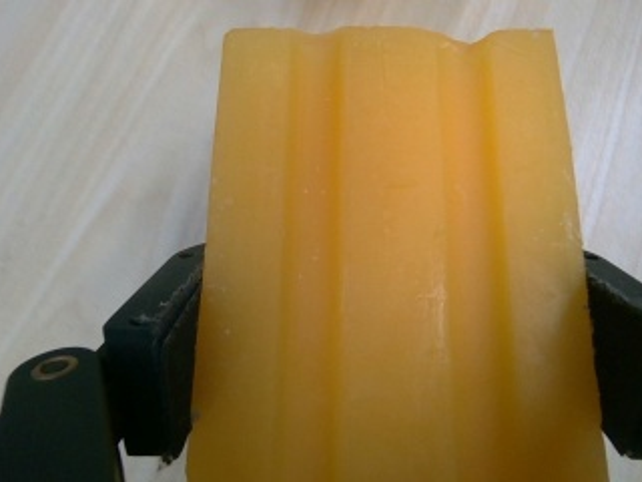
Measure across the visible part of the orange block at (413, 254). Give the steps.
Real span ≈ 6.7 cm
Endpoints: (205, 254), (582, 254)
Span in pixels = 582 − 205 = 377 px
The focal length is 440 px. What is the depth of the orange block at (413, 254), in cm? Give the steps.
Distance from the camera = focal length × real span / span in pixels = 440 × 6.7 / 377 = 7.8 cm
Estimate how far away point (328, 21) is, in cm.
18.2
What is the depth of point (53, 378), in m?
0.06
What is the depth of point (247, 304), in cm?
7.5
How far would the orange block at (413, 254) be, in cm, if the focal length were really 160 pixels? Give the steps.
Distance from the camera = focal length × real span / span in pixels = 160 × 6.7 / 377 = 2.8 cm
